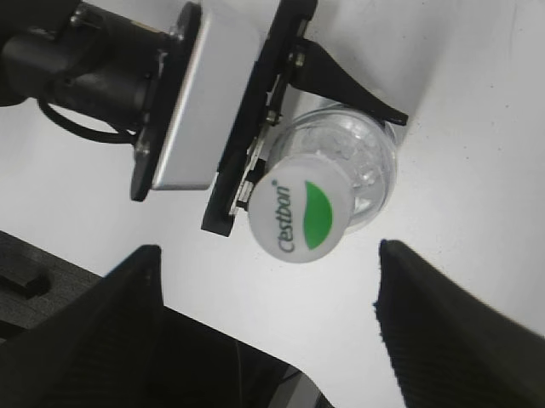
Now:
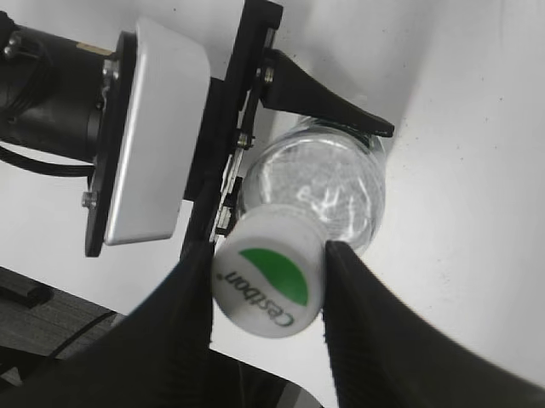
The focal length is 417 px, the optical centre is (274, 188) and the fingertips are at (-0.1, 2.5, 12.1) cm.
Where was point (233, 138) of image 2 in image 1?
[263, 115]
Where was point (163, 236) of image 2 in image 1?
[201, 186]
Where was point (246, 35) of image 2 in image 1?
[281, 24]
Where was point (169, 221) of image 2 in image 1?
[209, 173]
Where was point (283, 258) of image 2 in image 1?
[318, 189]
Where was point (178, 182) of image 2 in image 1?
[223, 136]
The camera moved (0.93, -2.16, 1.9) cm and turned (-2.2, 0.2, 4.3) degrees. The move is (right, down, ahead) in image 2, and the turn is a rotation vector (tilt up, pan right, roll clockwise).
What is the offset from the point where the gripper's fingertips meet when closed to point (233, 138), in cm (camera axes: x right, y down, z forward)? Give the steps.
Same point in image 1: (263, 115)
Lens distortion: small
Corrected for the turn = (263, 115) rotated by (2.2, -0.2, -4.3) degrees = (255, 99)
Disparity in y = 99 - 138 = -39 px
Pixels from centre = 99 - 188 = -89 px
Depth = (focal length * move down - pixels from centre * move ahead) / disparity = (417 * (-2.16) - (-89) * 1.9) / (-39) = (-900.72 - (-169.1)) / (-39) = -731.62 / (-39) = 18.8 cm
Right of the camera = (x - centre x) * depth / focal length = (233 - 274) * 18.8 / 417 = -1.8 cm
Down from the camera = (y - centre y) * depth / focal length = (138 - 188) * 18.8 / 417 = -2.3 cm
From the fingertips = (right, down, depth) - fingertips = (-1.8, -2.3, 18.8) - (-0.1, 2.5, 12.1) = (-1.7, -4.8, 6.7) cm
Between the fingers? no
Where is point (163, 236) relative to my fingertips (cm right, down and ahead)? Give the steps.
Same point in image 1: (201, 186)
Lens distortion: small
Corrected for the turn = (201, 186) rotated by (2.2, -0.2, -4.3) degrees = (199, 176)
Disparity in y = 176 - 236 = -60 px
Pixels from centre = 176 - 188 = -12 px
Depth = (focal length * move down - pixels from centre * move ahead) / disparity = (417 * (-2.16) - (-12) * 1.9) / (-60) = (-900.72 - (-22.8)) / (-60) = -877.92 / (-60) = 14.6 cm
Right of the camera = (x - centre x) * depth / focal length = (163 - 274) * 14.6 / 417 = -3.9 cm
Down from the camera = (y - centre y) * depth / focal length = (236 - 188) * 14.6 / 417 = 1.7 cm
From the fingertips = (right, down, depth) - fingertips = (-3.9, 1.7, 14.6) - (-0.1, 2.5, 12.1) = (-3.8, -0.8, 2.5) cm
Between the fingers? no
